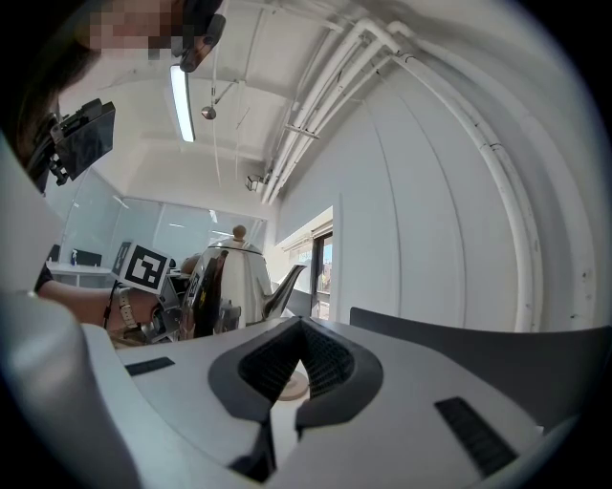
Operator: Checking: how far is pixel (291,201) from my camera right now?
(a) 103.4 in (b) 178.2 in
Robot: a
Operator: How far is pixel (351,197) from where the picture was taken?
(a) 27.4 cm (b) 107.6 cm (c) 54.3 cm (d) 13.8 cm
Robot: b
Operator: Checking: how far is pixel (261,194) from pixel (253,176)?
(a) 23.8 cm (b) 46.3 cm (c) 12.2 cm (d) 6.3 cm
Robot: b
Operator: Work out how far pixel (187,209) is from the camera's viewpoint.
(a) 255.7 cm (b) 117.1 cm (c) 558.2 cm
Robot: a
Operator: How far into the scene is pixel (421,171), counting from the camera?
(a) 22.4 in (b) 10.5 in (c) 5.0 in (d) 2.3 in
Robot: a
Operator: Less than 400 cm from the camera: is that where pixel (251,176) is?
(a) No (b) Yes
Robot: b
